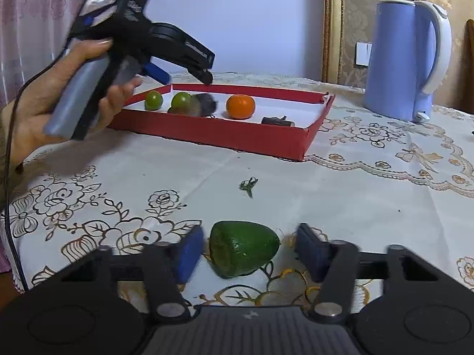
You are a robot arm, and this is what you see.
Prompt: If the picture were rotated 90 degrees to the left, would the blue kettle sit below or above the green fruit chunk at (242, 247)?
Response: above

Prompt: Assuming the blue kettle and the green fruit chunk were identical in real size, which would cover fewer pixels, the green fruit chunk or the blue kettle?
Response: the blue kettle

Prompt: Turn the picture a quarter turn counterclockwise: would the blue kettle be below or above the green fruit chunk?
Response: above

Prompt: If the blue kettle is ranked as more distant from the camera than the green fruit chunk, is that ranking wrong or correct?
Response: correct

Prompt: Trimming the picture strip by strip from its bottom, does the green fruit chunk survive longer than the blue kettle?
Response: no

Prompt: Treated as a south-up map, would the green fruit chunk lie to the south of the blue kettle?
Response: no

